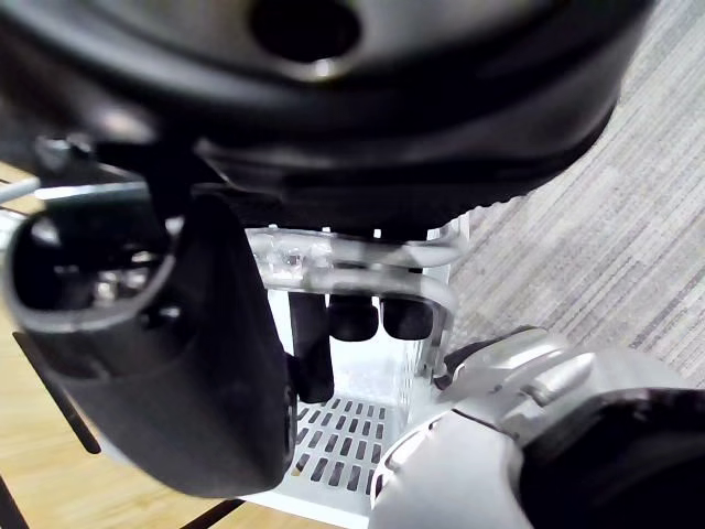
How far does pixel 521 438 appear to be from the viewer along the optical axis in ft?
0.33

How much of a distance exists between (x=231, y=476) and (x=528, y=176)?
92 mm

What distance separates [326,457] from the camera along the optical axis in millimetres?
310

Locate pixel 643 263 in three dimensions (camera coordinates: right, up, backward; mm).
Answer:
(453, 8, -523)

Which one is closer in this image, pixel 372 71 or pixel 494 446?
pixel 372 71

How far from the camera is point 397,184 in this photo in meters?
0.06

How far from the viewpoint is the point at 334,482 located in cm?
28.5

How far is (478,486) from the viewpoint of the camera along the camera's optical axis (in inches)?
3.41

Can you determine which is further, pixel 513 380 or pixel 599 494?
pixel 513 380

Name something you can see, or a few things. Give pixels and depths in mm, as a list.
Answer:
- basket handle (365, 255): 90 mm

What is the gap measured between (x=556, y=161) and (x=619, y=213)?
0.60 metres

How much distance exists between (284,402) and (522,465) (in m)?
0.07

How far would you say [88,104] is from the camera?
1.72 inches

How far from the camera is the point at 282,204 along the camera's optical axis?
0.06 metres

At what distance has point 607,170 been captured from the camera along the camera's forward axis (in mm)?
529

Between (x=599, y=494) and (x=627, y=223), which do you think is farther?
(x=627, y=223)

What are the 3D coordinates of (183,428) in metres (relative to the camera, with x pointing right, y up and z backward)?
(-0.032, -0.029, -0.061)

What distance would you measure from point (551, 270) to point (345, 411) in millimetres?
410
